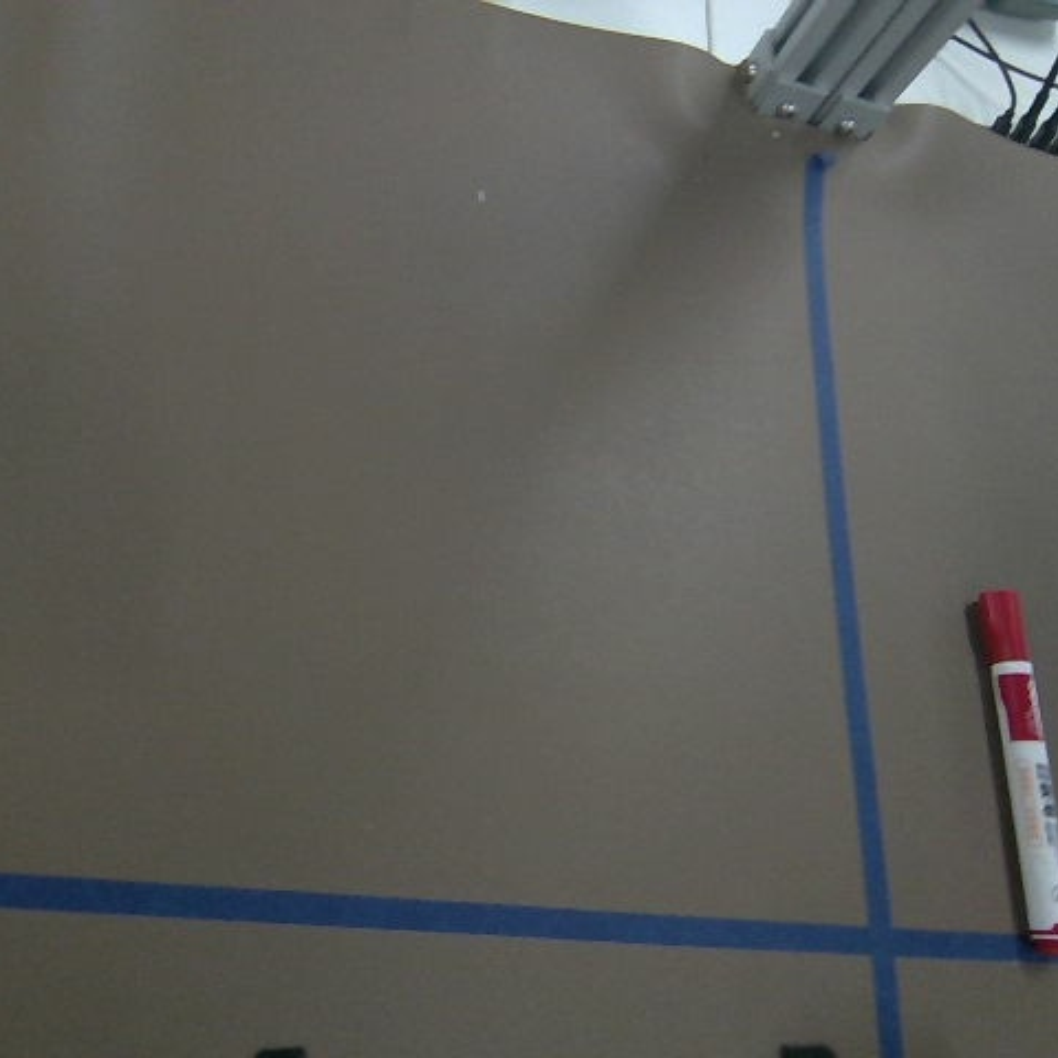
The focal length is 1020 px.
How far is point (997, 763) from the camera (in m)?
0.421
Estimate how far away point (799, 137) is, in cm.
47.7
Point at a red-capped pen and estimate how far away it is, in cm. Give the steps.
Location: (1001, 607)
Opposite edges: (999, 592), (1057, 955)
Size in the image = √((1057 − 999)² + (955 − 592)²) = 368 px
Real size ≈ 14.4 cm
Distance = focal length × real size ÷ size in the image = 1020 × 14.4 ÷ 368 = 39.9 cm
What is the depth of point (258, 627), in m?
0.356
